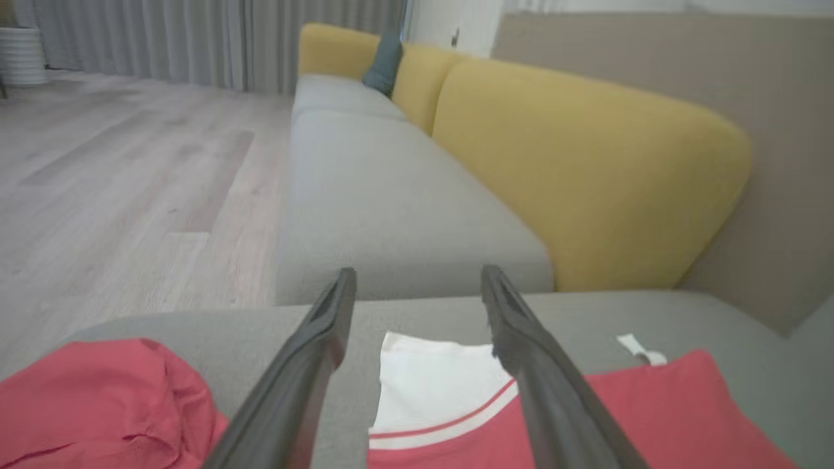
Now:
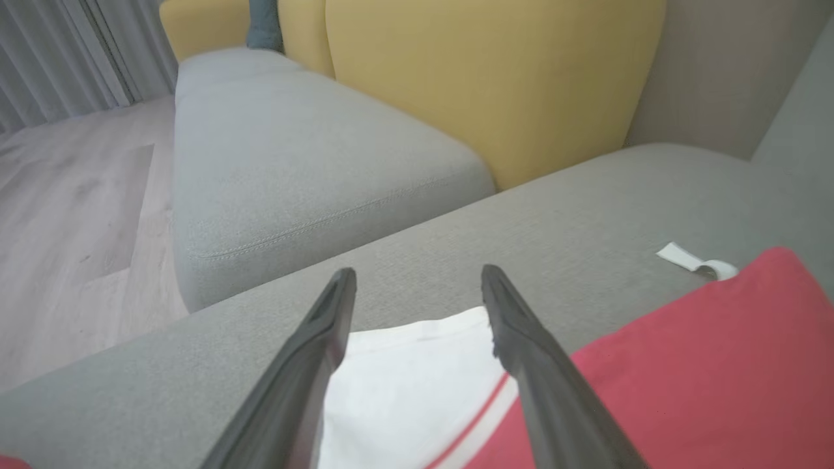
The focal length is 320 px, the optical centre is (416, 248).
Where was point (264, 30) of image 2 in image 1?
[382, 75]
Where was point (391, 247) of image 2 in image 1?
[476, 309]
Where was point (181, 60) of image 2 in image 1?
[302, 73]
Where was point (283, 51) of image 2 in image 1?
[390, 97]
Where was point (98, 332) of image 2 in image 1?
[168, 278]
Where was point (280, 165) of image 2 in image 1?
[390, 206]
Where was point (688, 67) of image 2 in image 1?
[749, 240]
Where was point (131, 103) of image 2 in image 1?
[244, 90]
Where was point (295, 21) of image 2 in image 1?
[412, 78]
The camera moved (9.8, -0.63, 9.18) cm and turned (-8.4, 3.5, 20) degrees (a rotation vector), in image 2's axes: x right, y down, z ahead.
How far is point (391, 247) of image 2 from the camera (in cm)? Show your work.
In image 1: (476, 309)
Lens distortion: small
Without the rotation = (476, 309) rotated by (8.4, -3.5, -20) degrees = (464, 242)
Shift in x = 464 - 391 = 73 px
Pixels from centre = 464 - 416 = 48 px
Depth = (focal length * move right - pixels from centre * move ahead) / shift = (320 * 9.8 - 48 * 9.18) / 73 = (3136 - 440.64) / 73 = 2695.36 / 73 = 36.9 cm
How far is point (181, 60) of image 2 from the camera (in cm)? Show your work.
In image 1: (302, 73)
Lens distortion: too large to triangulate
Depth: about 203.8 cm
